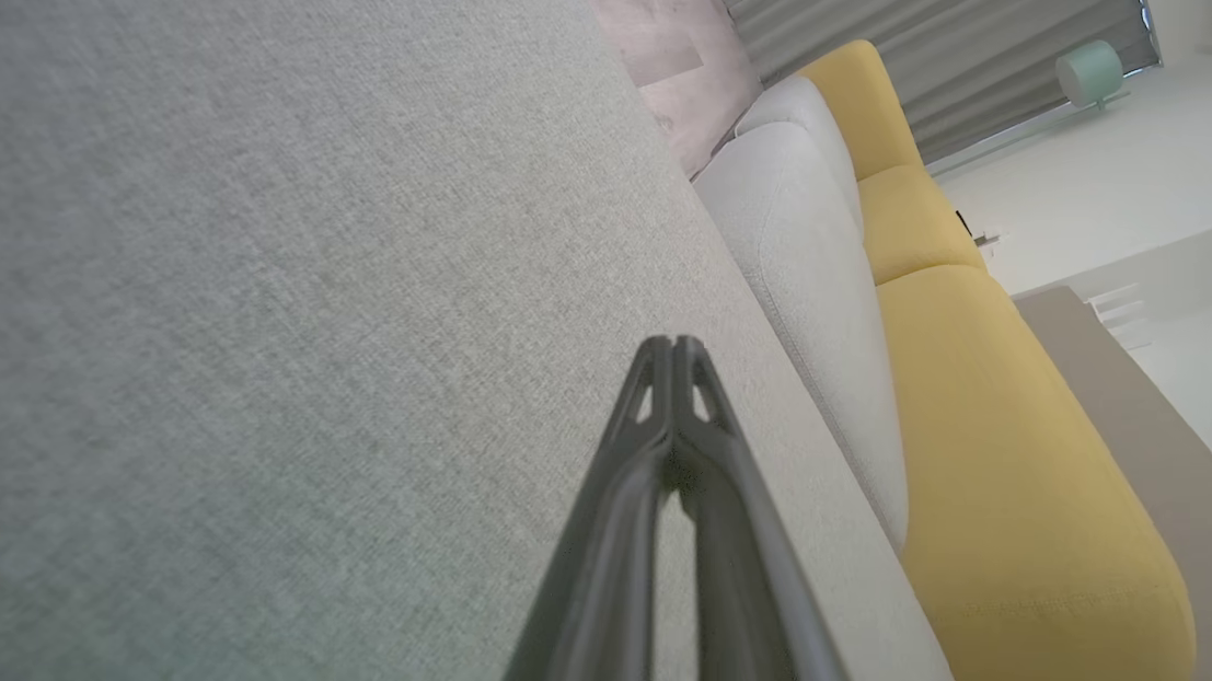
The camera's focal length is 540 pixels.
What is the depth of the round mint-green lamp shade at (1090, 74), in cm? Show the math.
Physical size ≈ 28.5 cm
Endpoints: (1078, 48), (1103, 100)
Apparent size = √((1103 - 1078)² + (100 - 48)²) = 58 px
Depth = focal length × physical size / apparent size = 540 × 28.5 / 58 = 265.3 cm
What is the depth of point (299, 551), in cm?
11.1
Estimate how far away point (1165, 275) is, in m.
1.620
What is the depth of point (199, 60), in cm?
12.4
